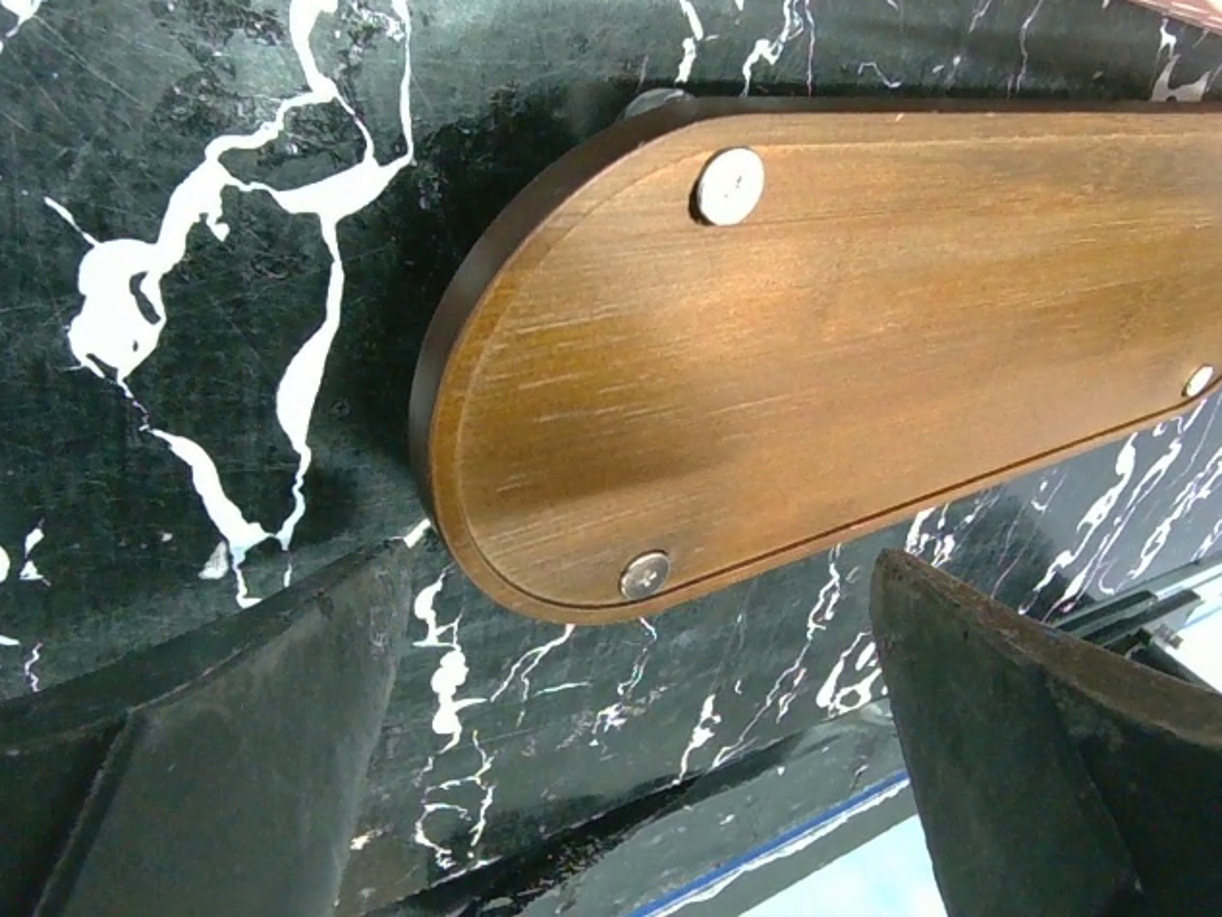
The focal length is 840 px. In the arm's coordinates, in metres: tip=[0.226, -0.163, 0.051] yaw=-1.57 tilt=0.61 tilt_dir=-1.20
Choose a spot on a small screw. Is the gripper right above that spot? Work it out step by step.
Small screw: pixel (643, 578)
Going straight down, the gripper lands at: (601, 522)
Gap right in the picture ≈ 0.009 m
Gap up in the picture ≈ -0.021 m
Picture right, in the arm's axes = (cos(yaw), sin(yaw)) = (cos(-1.57), sin(-1.57)) = (0.001, -1.000)
Picture up, in the arm's axes = (-sin(yaw), cos(yaw)) = (1.000, 0.001)
Move = gap right × picture right + gap up × picture up = 0.009 × (0.001, -1.000) + (-0.021) × (1.000, 0.001) = (-0.021, -0.009) m
Goal = tip + move = (0.226, -0.163) + (-0.021, -0.009) = (0.205, -0.172) m
Length of the move = √((-0.021)² + (-0.009)²) = 0.023 m
Lined up (within 0.02 m)? 0.023 ≥ 0.02, so no
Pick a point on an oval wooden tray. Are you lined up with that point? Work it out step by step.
Oval wooden tray: pixel (713, 394)
Going straight down, the gripper lands at: (601, 522)
Gap right in the picture ≈ 0.023 m
Gap up in the picture ≈ 0.020 m
Picture right, in the arm's axes = (cos(yaw), sin(yaw)) = (cos(-1.57), sin(-1.57)) = (0.001, -1.000)
Picture up, in the arm's axes = (-sin(yaw), cos(yaw)) = (1.000, 0.001)
Move = gap right × picture right + gap up × picture up = 0.023 × (0.001, -1.000) + 0.020 × (1.000, 0.001) = (0.020, -0.023) m
Goal = tip + move = (0.226, -0.163) + (0.020, -0.023) = (0.246, -0.186) m
Length of the move = √(0.020² + (-0.023)²) = 0.030 m
Lined up (within 0.02 m)? 0.030 ≥ 0.02, so no
